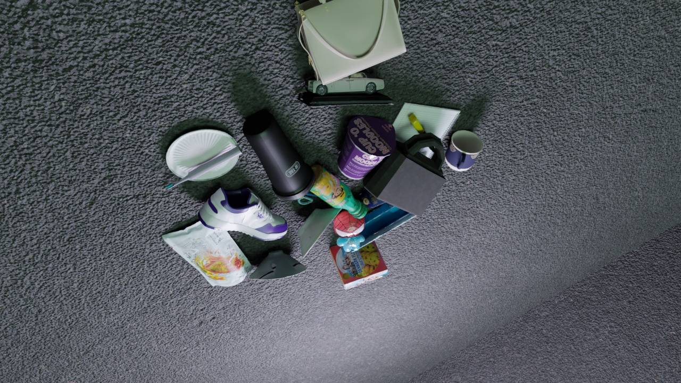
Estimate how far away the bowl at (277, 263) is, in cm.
144.0
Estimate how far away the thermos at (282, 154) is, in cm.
109.6
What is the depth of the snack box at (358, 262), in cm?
152.5
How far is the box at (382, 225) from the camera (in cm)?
147.0
